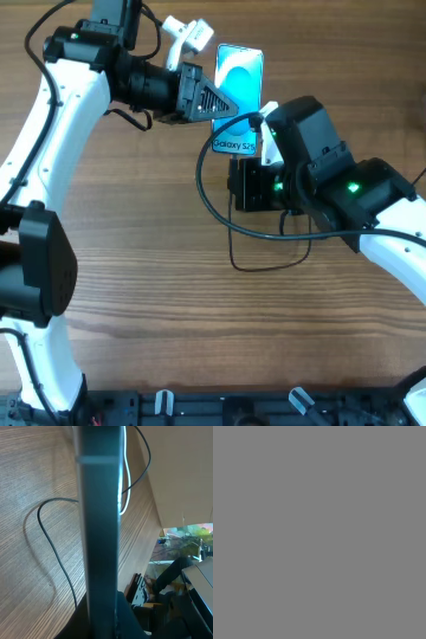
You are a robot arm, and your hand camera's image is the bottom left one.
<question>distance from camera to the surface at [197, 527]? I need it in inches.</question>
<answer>90.7 in.</answer>
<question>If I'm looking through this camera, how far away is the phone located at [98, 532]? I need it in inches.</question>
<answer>2.0 in.</answer>
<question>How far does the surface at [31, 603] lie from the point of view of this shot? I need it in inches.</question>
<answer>12.3 in.</answer>
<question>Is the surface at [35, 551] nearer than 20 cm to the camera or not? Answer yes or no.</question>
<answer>No.</answer>
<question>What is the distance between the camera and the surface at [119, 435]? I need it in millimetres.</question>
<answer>41 mm.</answer>
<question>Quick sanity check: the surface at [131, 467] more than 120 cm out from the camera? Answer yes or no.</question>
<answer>No.</answer>
